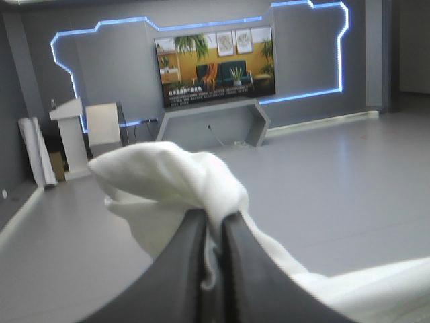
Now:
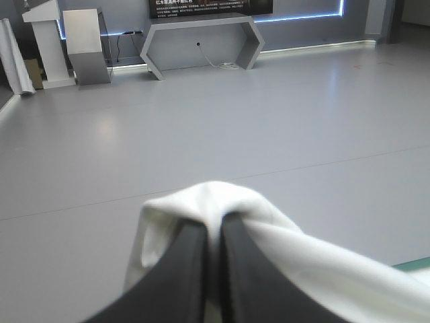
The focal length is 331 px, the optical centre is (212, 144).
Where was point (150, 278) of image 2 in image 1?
on the gripper
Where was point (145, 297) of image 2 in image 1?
on the gripper
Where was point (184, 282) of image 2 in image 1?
on the gripper
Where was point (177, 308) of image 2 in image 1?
on the gripper
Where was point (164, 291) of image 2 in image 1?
on the gripper
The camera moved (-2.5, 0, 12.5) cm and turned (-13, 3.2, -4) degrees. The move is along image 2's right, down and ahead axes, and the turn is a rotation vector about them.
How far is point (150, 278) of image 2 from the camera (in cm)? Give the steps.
Same point in image 1: it moves with the camera, so can't triangulate
Depth ≈ 7.5 cm
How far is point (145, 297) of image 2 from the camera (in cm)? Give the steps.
Same point in image 1: it moves with the camera, so can't triangulate
Depth ≈ 6.7 cm
